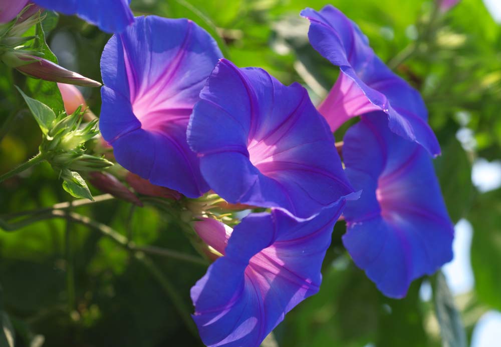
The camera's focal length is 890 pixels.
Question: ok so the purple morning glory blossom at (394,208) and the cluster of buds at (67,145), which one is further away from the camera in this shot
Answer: The purple morning glory blossom.

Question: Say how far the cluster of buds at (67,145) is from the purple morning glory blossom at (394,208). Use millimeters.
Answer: 174 millimeters.

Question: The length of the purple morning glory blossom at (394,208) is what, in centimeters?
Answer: 8.4 centimeters.

